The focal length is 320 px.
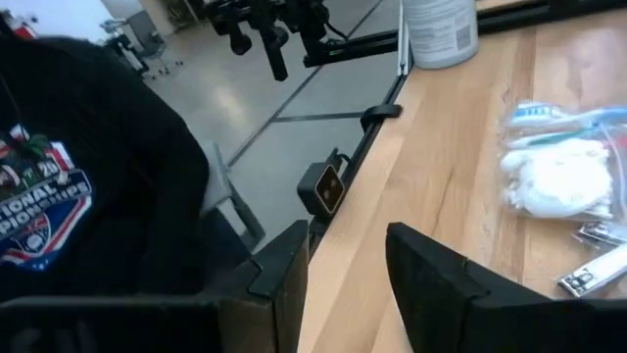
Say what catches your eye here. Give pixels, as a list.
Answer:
- dark shirt [88, 186]

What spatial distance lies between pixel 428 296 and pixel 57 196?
1.548 feet

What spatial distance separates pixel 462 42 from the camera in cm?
48.8

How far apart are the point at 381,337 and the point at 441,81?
1.291 ft

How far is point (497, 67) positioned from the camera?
1.514 ft

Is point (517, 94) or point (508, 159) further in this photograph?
point (517, 94)

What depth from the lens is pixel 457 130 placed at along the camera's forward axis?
39.0cm

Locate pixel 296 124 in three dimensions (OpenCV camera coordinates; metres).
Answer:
(-0.138, -0.396, 2.328)

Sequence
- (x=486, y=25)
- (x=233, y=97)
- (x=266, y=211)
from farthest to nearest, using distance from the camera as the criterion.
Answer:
(x=233, y=97) → (x=266, y=211) → (x=486, y=25)

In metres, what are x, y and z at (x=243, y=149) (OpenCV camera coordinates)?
(-0.533, -0.212, 2.356)

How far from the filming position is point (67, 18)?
3512 millimetres

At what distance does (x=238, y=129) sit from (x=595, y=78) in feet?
8.15

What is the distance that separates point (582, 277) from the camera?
0.21m

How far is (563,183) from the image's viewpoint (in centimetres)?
24.2

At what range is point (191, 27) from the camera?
4.80 meters

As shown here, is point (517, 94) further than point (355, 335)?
Yes

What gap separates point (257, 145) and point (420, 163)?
6.692ft

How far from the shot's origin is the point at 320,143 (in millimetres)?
2002
